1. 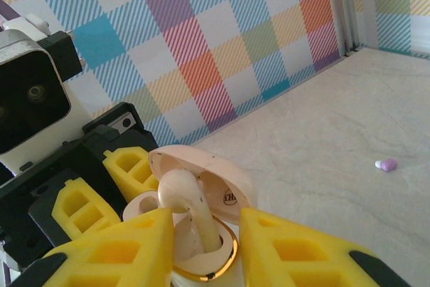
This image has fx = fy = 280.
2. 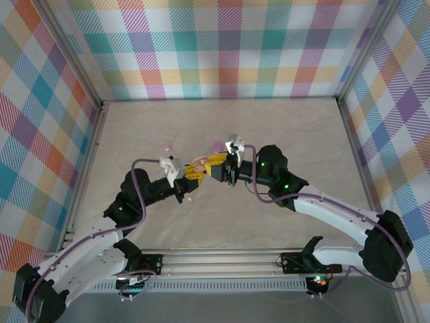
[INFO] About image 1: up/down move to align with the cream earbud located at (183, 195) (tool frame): 1.0cm up
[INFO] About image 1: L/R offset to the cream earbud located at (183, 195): 0.7cm left
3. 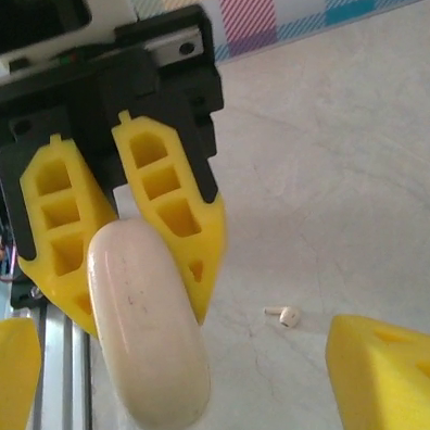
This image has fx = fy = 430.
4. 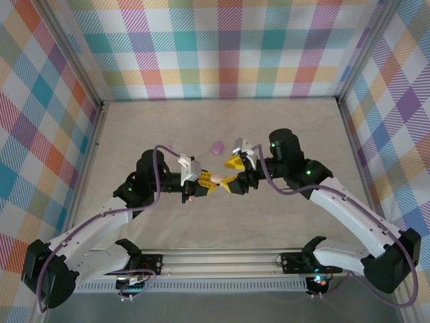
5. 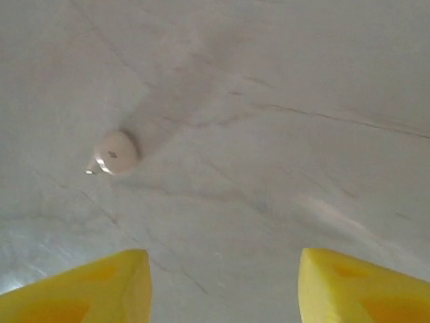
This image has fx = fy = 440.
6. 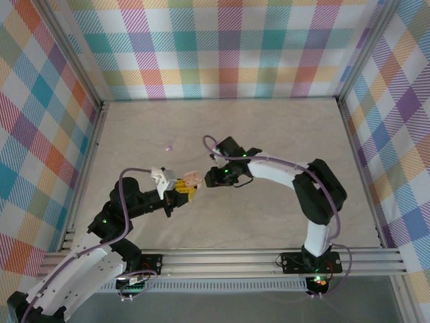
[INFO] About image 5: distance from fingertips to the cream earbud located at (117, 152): 10.3cm
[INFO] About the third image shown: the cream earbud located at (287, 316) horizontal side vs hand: right
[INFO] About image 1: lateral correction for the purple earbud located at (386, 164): right
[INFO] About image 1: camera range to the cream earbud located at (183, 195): 9.1cm
